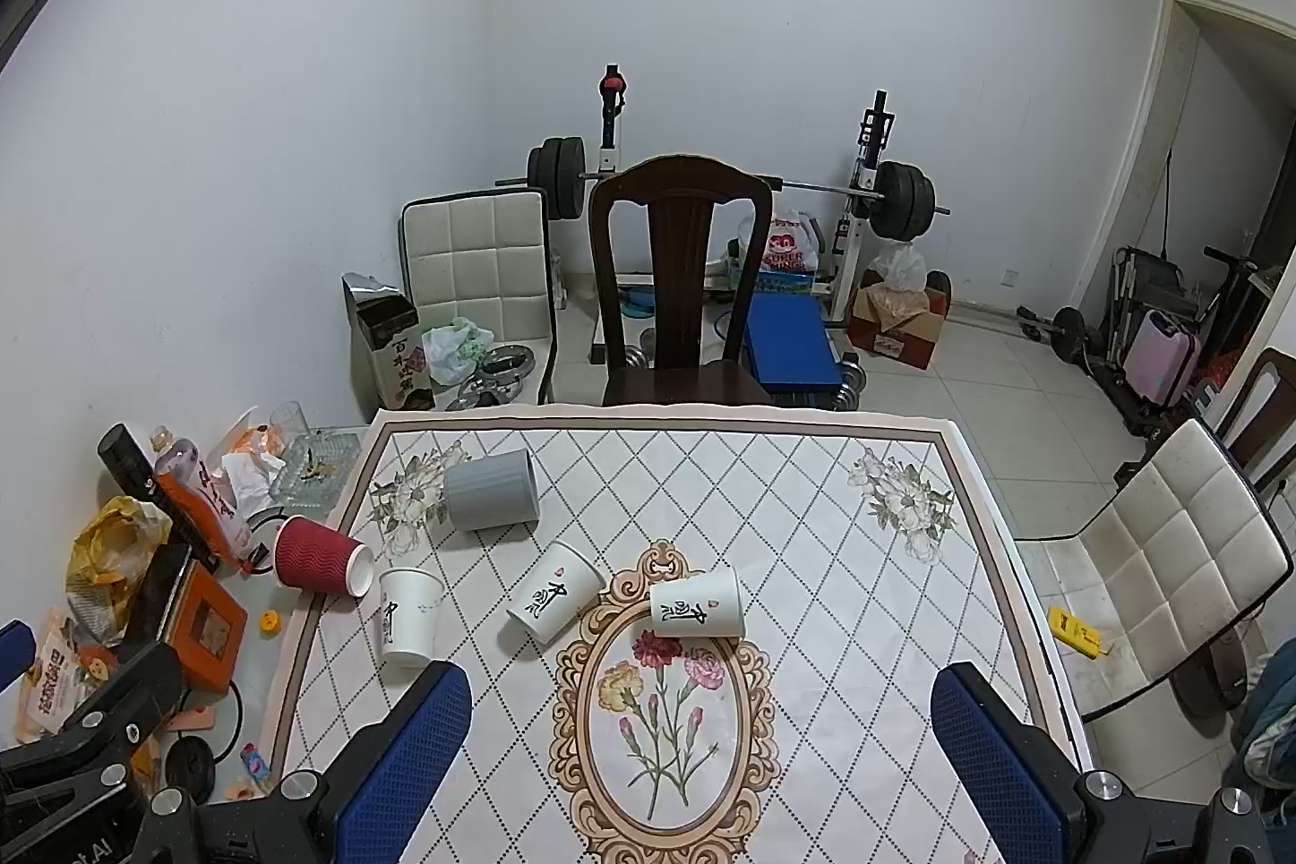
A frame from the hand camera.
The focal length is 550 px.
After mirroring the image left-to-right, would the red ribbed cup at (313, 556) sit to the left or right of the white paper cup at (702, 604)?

right

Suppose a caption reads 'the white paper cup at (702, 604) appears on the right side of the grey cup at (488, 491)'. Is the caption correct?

yes

